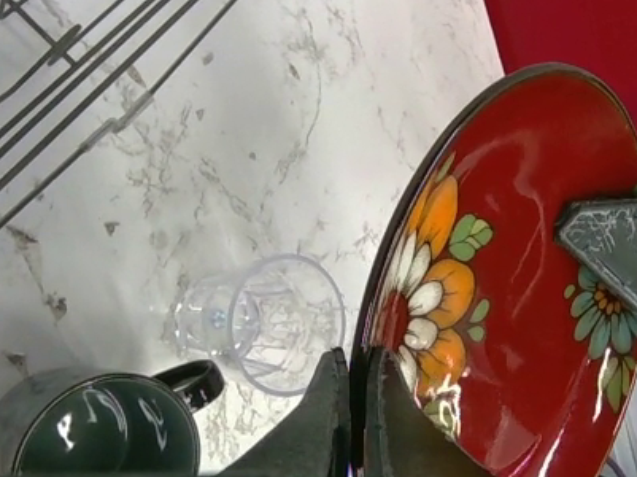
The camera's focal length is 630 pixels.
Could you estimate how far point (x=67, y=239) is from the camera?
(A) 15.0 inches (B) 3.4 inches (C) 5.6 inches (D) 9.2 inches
(A)
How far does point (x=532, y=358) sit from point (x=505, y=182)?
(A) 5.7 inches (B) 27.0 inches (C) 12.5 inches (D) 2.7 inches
(D)
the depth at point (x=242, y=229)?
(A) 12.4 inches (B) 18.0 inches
(B)
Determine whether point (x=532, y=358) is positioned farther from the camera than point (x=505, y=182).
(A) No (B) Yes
(B)
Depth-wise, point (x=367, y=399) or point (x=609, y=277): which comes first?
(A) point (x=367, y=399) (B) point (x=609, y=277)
(A)
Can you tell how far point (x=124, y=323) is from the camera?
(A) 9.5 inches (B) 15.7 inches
(B)
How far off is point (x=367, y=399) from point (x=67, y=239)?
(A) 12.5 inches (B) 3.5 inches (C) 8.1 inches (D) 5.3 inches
(A)
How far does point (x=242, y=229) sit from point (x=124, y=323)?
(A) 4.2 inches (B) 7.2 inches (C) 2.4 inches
(A)
